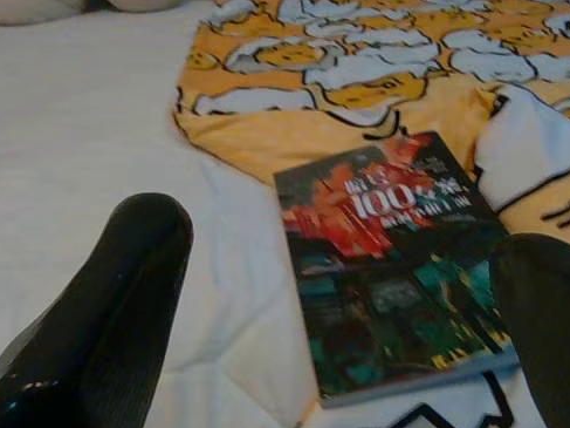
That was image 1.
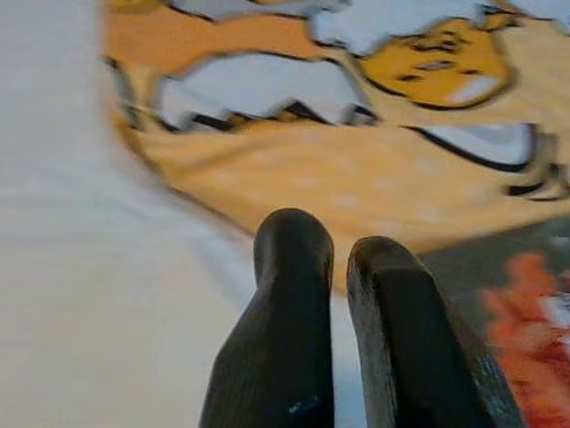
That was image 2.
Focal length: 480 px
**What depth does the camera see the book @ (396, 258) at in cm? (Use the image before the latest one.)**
30.2cm

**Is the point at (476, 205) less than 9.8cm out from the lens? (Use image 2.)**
no

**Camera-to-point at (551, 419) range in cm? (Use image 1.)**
8.1cm

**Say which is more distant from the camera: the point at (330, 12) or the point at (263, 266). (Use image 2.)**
the point at (330, 12)

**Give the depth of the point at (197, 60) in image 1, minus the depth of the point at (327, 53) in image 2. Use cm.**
34.8cm

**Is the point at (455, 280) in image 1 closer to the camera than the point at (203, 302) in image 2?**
no

